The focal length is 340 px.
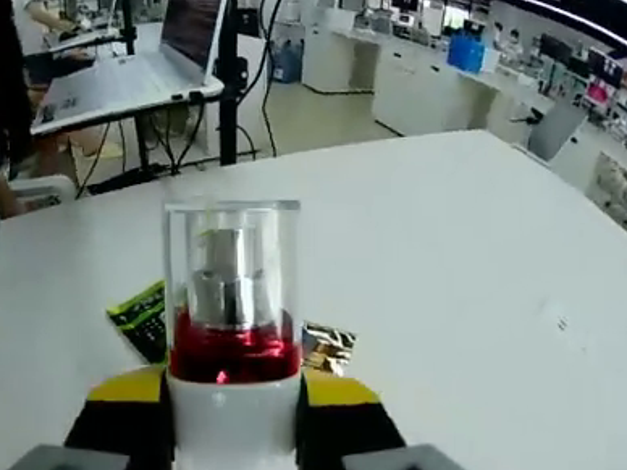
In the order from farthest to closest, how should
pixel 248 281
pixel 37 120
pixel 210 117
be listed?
pixel 210 117
pixel 37 120
pixel 248 281

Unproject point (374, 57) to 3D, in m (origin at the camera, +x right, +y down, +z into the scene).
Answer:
(0.752, -1.918, 3.352)

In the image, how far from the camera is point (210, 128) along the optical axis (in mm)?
1848

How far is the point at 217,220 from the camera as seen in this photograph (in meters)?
0.085

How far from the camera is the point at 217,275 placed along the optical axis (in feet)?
0.279

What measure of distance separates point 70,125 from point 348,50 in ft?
11.326

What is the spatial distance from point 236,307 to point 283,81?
3.942 metres

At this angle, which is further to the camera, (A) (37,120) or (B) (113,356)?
(A) (37,120)

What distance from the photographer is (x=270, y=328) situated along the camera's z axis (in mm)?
88

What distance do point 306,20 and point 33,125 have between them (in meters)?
3.636

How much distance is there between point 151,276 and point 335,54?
11.285 feet

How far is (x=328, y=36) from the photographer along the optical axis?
2998mm

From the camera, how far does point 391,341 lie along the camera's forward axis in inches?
11.88

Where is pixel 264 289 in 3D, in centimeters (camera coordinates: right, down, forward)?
(-1.3, 1.4, 8.8)

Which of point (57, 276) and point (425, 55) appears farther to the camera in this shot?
point (425, 55)

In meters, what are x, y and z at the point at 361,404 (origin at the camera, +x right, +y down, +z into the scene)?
(0.015, 0.047, 0.087)

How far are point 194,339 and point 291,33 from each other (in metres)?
4.065

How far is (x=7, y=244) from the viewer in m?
0.299

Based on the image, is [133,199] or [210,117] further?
[210,117]

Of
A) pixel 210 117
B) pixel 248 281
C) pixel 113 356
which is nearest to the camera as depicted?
pixel 248 281

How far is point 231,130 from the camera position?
63.6 centimetres

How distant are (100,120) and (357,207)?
14.20 inches

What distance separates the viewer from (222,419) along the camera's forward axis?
0.080 metres
